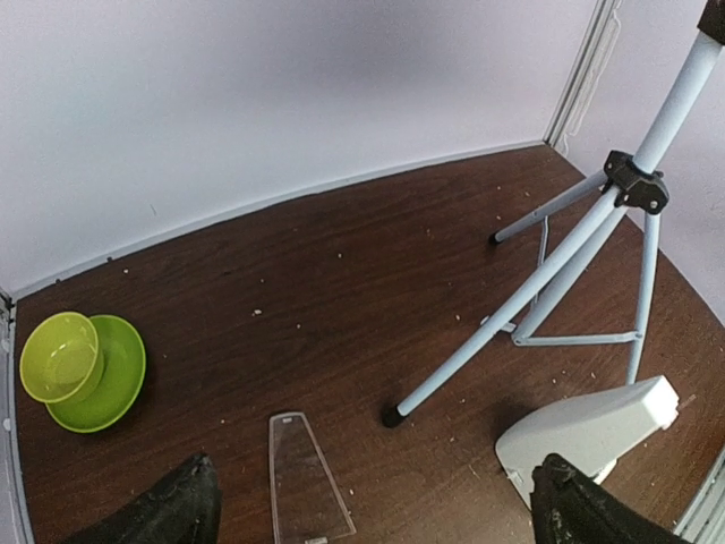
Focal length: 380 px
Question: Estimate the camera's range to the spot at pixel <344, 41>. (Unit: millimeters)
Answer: Estimated at 446 mm.

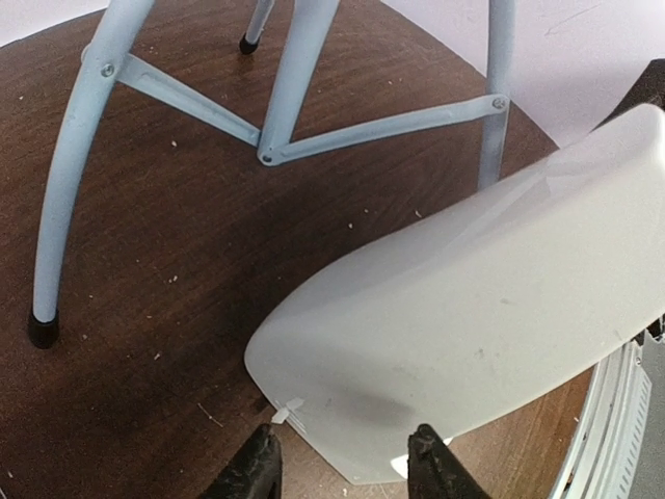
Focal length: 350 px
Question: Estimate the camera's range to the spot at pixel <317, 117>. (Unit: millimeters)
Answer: Estimated at 305 mm.

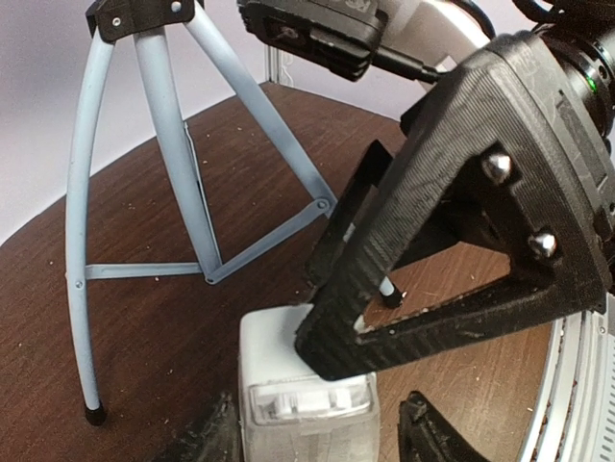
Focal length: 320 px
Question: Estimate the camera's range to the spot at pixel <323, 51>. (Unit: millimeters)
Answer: Estimated at 102 mm.

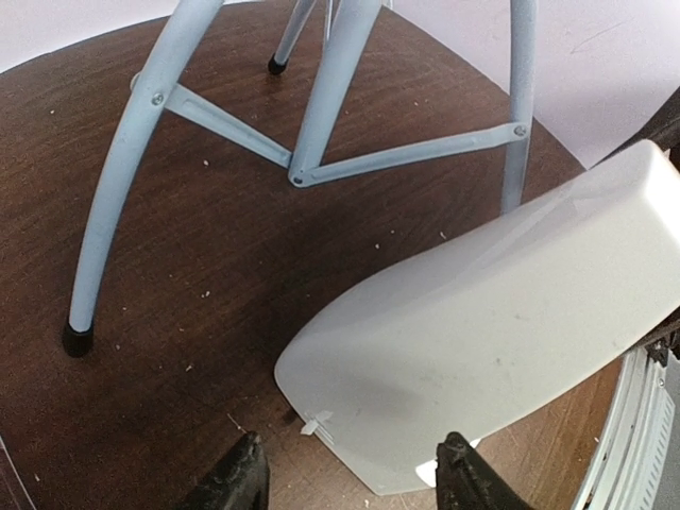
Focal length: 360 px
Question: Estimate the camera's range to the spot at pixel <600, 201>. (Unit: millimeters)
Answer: Estimated at 59 mm.

